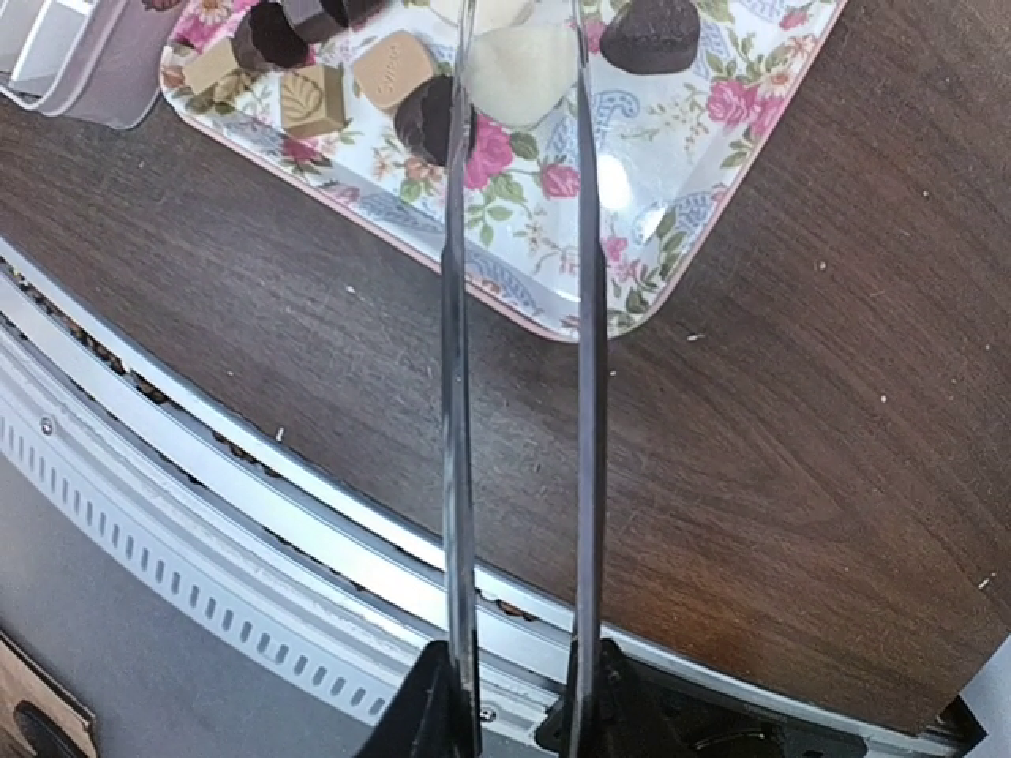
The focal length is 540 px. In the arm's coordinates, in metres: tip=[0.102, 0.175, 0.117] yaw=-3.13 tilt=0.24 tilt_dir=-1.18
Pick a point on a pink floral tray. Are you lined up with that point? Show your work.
Pink floral tray: at (683, 135)
Spot straight below the gripper: (546, 465)
Offset right in the image ≈ 0.049 m
Offset up in the image ≈ 0.118 m
Image right, in the arm's axes = (cos(yaw), sin(yaw)) = (cos(-3.13), sin(-3.13)) = (-1.000, -0.012)
Image up, in the arm's axes = (-sin(yaw), cos(yaw)) = (0.012, -1.000)
Move = offset right × image right + offset up × image up = 0.049 × (-1.000, -0.012) + 0.118 × (0.012, -1.000) = (-0.048, -0.119) m
Goal = tip + move = (0.102, 0.175) + (-0.048, -0.119) = (0.054, 0.056) m
Length of the move = √((-0.048)² + (-0.119)²) = 0.128 m
Lined up (within 0.02 m)? 0.128 ≥ 0.02, so no
